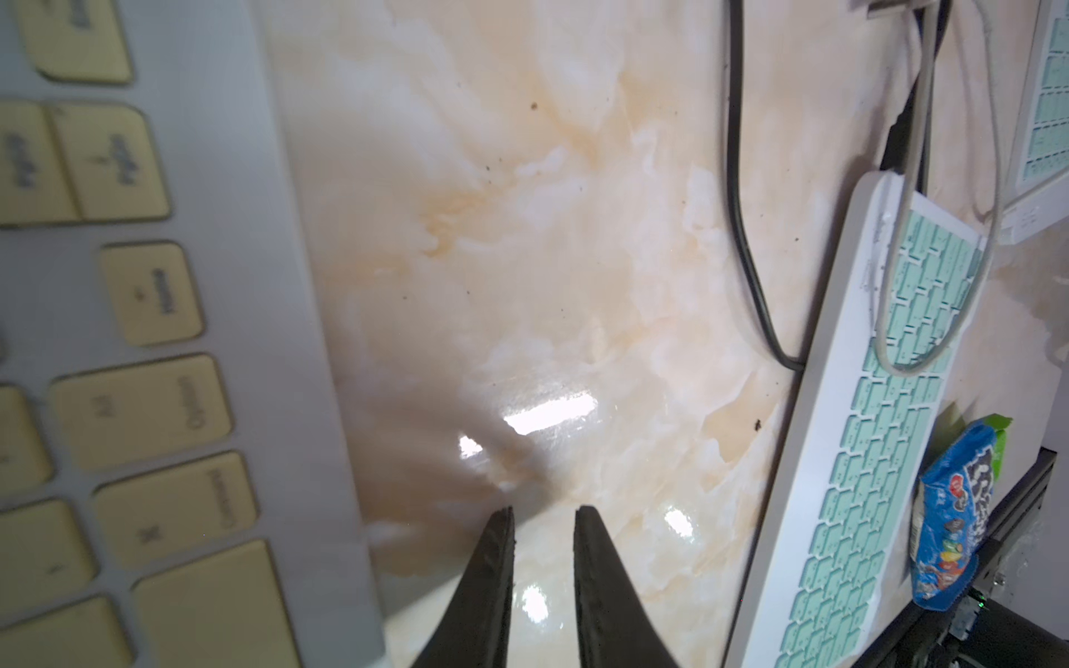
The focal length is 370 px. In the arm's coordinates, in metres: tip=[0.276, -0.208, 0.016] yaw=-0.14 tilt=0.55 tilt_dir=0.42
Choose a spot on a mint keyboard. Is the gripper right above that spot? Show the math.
Mint keyboard: at (867, 432)
Where the gripper would land: (528, 516)
Gap right in the image: about 0.175 m
Gap up in the image: about -0.015 m (measured parallel to the ground, though from here the point appears above the landing spot)
Image right, in the arm's axes = (cos(yaw), sin(yaw)) = (cos(-0.14), sin(-0.14)) = (0.990, -0.140)
Image up, in the arm's axes = (-sin(yaw), cos(yaw)) = (0.140, 0.990)
Move = gap right * image right + gap up * image up = 0.175 * (0.990, -0.140) + (-0.015) * (0.140, 0.990) = (0.171, -0.039) m
Target = tip + move = (0.276, -0.208) + (0.171, -0.039) = (0.447, -0.247) m
Length of the move = sqrt(0.171^2 + (-0.039)^2) = 0.175 m
Lined up (within 0.02 m)? 0.175 >= 0.02, so no
